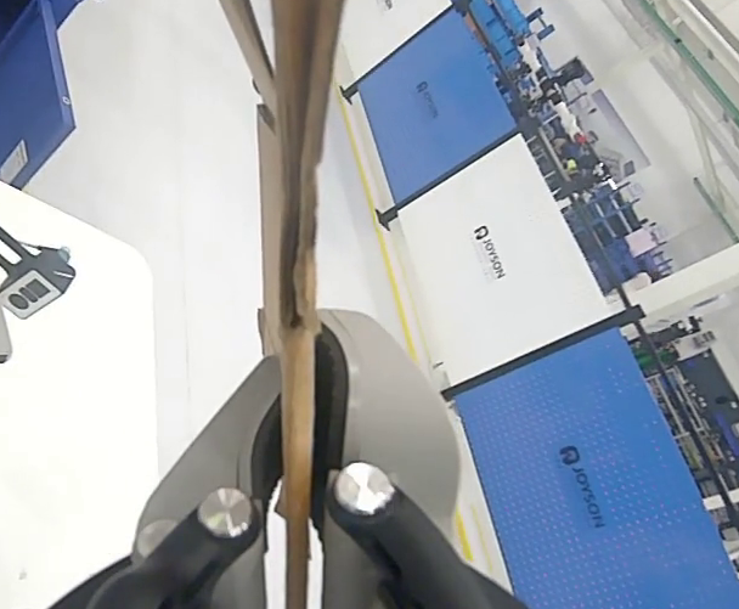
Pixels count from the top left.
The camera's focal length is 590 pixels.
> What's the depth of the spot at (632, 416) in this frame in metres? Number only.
2.99
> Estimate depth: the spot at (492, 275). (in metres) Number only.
3.69
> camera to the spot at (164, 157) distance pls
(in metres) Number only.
2.46
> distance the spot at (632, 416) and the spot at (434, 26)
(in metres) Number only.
3.21
